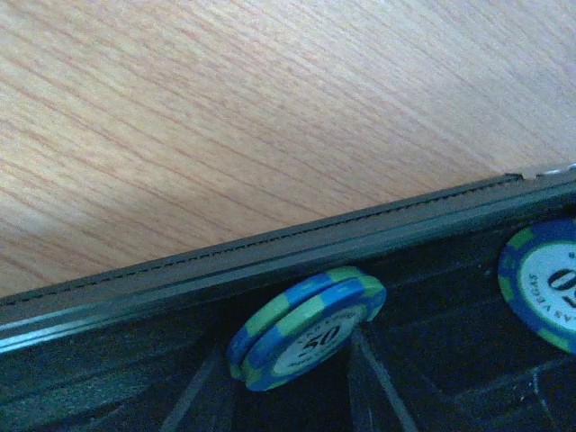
[request] In the approach direction, what's the distance between the fingertips and the chip at (x=536, y=267)? I need it in centimetres.
[reply] 1.5cm
[request] Should you shift left or right to be lined up with the chip at (x=536, y=267)?
[reply] right
